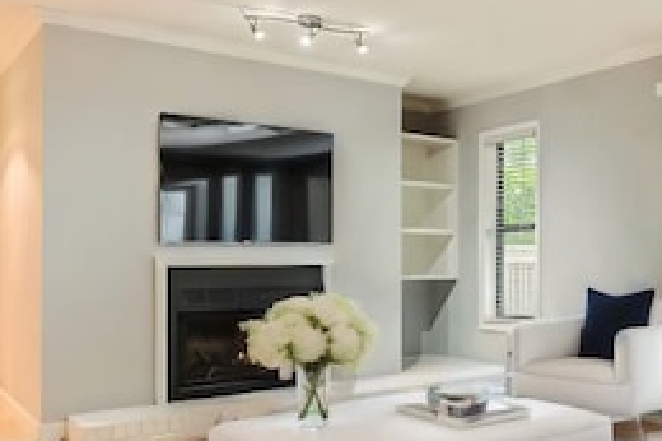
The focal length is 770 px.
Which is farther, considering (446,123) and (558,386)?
(446,123)

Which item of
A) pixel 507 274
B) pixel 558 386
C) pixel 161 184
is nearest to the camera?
pixel 558 386

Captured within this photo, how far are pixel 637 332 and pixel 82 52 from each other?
3.54 metres

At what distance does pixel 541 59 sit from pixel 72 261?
3.24 m

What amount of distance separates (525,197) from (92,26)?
3201 millimetres

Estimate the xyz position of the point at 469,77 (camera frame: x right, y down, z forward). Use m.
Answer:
(1.09, -1.10, 5.91)

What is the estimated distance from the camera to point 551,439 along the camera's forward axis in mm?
2703

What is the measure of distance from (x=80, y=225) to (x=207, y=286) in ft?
2.59

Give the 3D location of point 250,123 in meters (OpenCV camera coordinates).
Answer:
(-0.47, -0.62, 5.33)

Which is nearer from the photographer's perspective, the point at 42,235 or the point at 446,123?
the point at 42,235

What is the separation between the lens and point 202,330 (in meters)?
5.07

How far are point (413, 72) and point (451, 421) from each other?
3499 millimetres

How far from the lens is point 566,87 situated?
546 centimetres

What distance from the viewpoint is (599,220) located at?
513cm

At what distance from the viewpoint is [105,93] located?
16.2 ft

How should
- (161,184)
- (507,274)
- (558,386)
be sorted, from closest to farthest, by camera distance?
(558,386) → (161,184) → (507,274)

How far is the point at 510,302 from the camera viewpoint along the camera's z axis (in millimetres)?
6213

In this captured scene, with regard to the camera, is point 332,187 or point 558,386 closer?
point 558,386

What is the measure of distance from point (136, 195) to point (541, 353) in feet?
8.53

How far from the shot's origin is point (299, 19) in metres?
4.64

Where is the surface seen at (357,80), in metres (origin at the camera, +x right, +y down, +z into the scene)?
(0.23, -1.02, 5.77)

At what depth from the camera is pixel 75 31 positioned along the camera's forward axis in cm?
487

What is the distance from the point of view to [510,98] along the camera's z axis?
19.8ft
